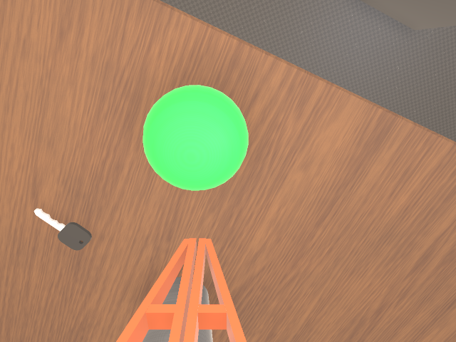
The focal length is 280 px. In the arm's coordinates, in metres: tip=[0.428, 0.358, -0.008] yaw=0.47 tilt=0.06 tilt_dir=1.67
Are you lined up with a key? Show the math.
Key: at (68, 231)
Going straight down, the gripper lands at: (206, 172)
Error right in the image ≈ -0.126 m
Error up in the image ≈ -0.082 m
Image right, in the arm's axes = (cos(yaw), sin(yaw)) = (cos(0.47), sin(0.47)) = (0.892, 0.453)
Image up, in the arm's axes = (-sin(yaw), cos(yaw)) = (-0.453, 0.892)
Move = error right × image right + error up × image up = -0.126 × (0.892, 0.453) + (-0.082) × (-0.453, 0.892) = (-0.075, -0.130) m
Goal = tip + move = (0.428, 0.358) + (-0.075, -0.130) = (0.353, 0.228) m
Length of the move = √((-0.075)² + (-0.130)²) = 0.150 m
Lined up (within 0.02 m)? 0.150 ≥ 0.02, so no
